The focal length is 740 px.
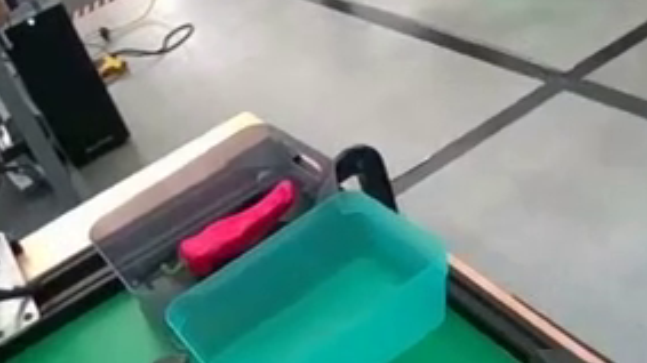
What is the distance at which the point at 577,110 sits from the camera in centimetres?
228.1

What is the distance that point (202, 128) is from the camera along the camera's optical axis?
283.0cm

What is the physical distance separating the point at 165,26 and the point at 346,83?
1.355 metres

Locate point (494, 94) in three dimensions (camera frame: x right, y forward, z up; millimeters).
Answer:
(545, 2478, 273)

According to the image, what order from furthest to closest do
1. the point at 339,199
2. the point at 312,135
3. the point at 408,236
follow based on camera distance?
1. the point at 312,135
2. the point at 339,199
3. the point at 408,236

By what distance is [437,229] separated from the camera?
2.019 meters

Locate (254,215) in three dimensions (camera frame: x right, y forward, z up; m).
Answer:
(-0.064, 0.687, -0.032)

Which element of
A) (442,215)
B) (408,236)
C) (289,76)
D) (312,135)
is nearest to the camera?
(408,236)

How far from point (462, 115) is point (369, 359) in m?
1.982

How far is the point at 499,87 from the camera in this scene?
250.8 centimetres

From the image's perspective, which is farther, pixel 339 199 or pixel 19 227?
pixel 19 227

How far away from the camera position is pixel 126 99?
10.641ft

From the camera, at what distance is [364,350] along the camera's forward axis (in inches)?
20.56

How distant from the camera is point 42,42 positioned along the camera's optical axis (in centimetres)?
255.7

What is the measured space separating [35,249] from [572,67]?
6.793 feet

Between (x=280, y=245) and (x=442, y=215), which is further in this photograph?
(x=442, y=215)

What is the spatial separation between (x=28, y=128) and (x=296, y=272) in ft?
5.390

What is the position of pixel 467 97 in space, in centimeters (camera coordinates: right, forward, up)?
(46.6, 252.1, 27.2)

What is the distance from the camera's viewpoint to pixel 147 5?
411.7 cm

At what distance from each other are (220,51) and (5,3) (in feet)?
5.170

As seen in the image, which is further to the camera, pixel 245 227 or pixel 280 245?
pixel 245 227

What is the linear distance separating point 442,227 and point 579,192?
360mm

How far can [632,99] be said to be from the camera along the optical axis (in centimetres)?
226.4
